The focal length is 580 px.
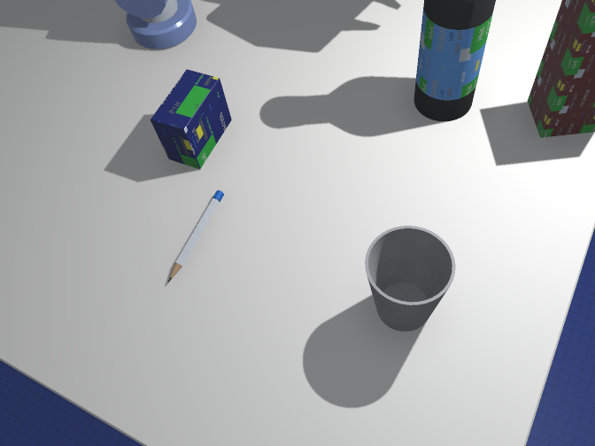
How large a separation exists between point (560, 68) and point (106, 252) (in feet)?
1.867

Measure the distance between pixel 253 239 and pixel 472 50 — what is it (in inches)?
13.08

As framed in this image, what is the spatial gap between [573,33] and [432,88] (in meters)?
0.165

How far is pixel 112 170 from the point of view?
77.3cm

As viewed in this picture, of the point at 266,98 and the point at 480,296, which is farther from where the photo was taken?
the point at 266,98

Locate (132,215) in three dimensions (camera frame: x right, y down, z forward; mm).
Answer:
(-209, -9, 732)

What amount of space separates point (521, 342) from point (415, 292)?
0.117m

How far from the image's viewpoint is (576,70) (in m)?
0.635

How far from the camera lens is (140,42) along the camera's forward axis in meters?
0.882

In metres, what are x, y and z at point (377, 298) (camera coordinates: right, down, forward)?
(0.077, 0.073, 0.561)

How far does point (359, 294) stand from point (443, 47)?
294mm

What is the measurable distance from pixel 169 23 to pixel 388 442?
0.654m

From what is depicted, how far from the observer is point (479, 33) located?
643mm

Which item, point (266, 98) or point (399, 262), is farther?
point (266, 98)

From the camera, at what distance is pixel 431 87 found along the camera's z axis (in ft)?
2.356

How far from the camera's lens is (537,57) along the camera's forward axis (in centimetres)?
80.2

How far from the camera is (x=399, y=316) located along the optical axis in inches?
22.34

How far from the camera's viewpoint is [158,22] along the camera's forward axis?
866mm

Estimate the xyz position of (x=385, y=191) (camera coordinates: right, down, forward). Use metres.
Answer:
(0.108, -0.038, 0.713)

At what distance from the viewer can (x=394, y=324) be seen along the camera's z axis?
1.973 feet
